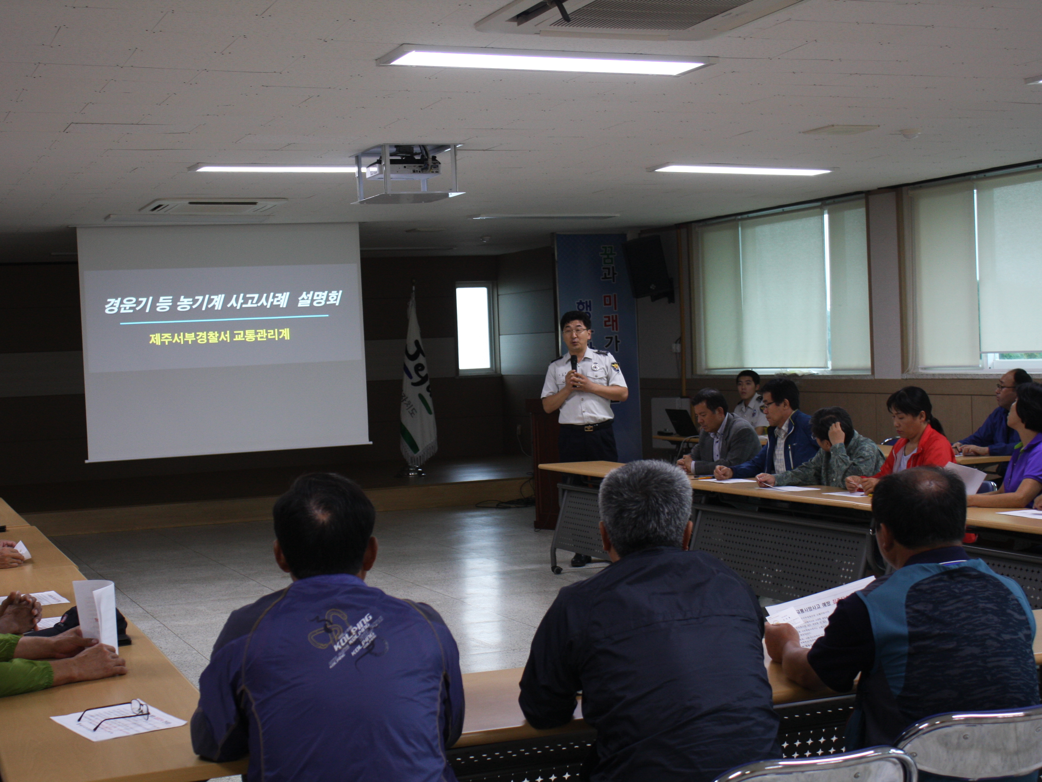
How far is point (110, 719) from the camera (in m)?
2.076
